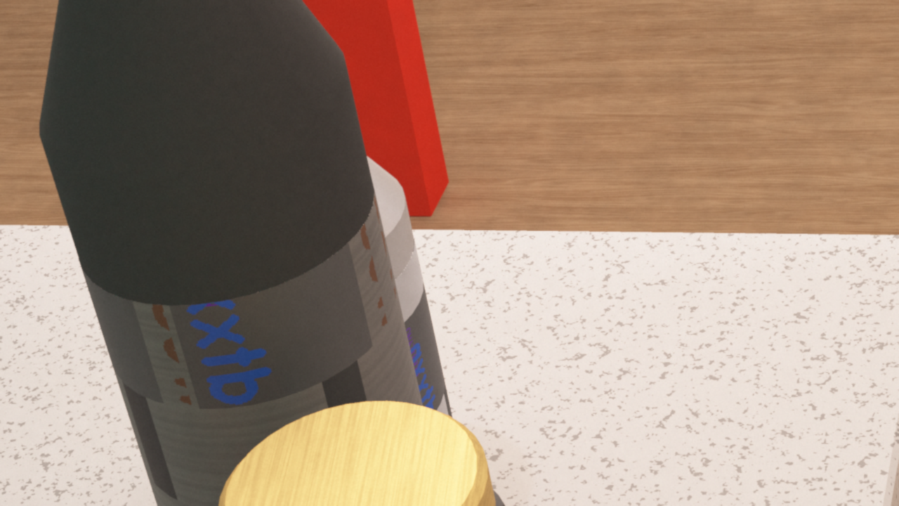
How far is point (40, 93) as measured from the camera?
2.896 metres

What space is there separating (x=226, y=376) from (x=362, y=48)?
6.064 feet

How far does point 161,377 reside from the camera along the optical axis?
512 millimetres

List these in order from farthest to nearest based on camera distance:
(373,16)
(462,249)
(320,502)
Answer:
1. (373,16)
2. (462,249)
3. (320,502)

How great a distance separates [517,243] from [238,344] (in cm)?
28.4

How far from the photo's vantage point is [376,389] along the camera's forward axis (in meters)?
0.528

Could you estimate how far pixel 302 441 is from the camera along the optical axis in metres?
0.458

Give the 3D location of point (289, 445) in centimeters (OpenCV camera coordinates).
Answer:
(-3.5, 4.2, 45.8)

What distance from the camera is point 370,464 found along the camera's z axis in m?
0.447

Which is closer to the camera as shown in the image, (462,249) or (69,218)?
(69,218)

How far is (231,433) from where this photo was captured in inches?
20.29

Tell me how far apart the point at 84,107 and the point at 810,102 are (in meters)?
2.108

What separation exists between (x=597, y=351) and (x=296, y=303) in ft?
0.742

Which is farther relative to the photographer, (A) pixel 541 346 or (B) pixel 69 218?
(A) pixel 541 346

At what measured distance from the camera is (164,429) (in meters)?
0.523

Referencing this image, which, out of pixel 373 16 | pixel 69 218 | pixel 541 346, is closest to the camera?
pixel 69 218

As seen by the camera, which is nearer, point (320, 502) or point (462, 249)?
point (320, 502)

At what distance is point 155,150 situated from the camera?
1.557ft

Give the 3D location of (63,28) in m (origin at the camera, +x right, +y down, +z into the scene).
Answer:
(-0.089, -0.052, 0.483)

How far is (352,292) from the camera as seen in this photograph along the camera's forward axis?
0.511 m

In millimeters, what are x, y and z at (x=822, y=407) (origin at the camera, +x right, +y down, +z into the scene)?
(118, 49, 662)

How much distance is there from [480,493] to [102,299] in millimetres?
125

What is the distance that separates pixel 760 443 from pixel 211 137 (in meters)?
0.249
